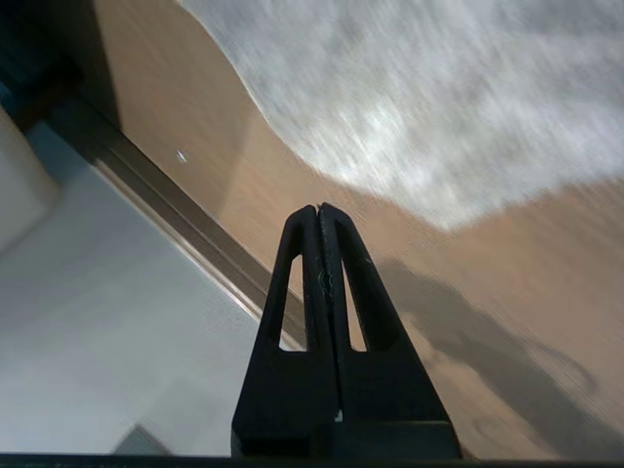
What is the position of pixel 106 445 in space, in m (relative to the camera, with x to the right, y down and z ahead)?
(-0.295, 0.305, 0.554)

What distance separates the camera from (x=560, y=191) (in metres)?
0.231

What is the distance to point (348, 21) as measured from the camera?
22.1 cm

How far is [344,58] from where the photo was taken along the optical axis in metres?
0.241

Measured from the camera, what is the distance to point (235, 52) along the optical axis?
299mm

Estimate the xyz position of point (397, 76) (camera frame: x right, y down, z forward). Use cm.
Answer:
(4.8, -8.8, 22.8)

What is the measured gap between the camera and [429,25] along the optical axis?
19.4cm

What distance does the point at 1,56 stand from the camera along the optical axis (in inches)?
22.36

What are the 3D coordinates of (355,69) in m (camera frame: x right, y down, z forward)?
(0.026, -0.098, 0.241)

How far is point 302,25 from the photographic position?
0.794 ft

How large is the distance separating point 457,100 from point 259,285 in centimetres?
51.4

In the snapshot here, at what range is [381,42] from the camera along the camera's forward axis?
0.218 m

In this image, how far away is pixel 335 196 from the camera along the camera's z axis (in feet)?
1.266
